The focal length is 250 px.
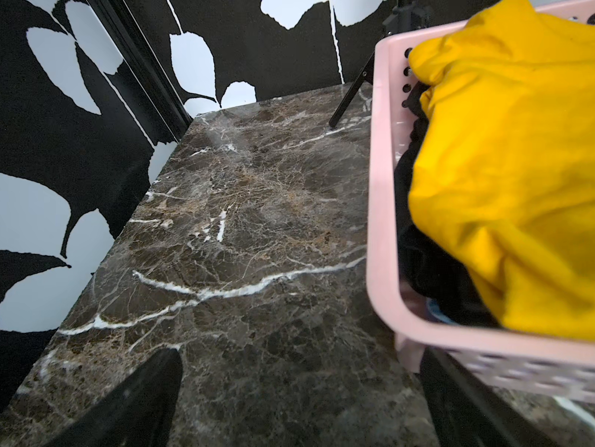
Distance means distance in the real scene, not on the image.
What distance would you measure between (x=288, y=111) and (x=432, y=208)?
29.9 cm

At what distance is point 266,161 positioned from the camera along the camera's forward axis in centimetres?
30.2

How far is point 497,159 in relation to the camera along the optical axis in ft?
0.41

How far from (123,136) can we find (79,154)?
7.1 centimetres

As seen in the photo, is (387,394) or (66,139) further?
(66,139)

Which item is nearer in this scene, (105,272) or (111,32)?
(105,272)

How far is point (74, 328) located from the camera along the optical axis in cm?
21.9

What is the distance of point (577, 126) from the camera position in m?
0.12

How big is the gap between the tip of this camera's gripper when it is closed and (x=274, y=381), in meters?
0.07

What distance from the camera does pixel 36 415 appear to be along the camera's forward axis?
0.18 m

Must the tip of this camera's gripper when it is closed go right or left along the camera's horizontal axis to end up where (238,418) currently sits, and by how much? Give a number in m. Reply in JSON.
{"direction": "left", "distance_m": 0.036}

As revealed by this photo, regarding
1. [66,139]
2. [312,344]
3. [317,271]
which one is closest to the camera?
[312,344]

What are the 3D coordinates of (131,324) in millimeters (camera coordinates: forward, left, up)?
(207, 135, -77)

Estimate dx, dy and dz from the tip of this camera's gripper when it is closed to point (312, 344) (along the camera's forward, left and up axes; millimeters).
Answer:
(66, -9, -24)

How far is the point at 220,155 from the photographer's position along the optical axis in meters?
0.34

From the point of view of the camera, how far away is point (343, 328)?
16.3 cm

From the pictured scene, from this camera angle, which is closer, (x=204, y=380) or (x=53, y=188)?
(x=204, y=380)

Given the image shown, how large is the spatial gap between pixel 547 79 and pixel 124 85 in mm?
468

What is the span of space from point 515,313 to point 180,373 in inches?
4.95

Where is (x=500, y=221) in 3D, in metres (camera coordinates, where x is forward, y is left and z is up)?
(0.105, -0.086, 0.001)

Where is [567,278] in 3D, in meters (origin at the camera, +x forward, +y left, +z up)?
(0.084, -0.091, -0.018)

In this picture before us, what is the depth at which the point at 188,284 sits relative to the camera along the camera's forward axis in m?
0.22

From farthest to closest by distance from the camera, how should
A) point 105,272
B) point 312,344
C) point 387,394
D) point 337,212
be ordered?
point 105,272
point 337,212
point 312,344
point 387,394

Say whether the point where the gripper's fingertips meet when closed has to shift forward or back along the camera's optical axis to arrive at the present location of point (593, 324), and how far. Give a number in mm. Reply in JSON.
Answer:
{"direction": "back", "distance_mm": 18}

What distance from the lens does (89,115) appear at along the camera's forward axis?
1.031 feet

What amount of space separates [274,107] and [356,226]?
26.3cm

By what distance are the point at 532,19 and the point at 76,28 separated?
462 mm
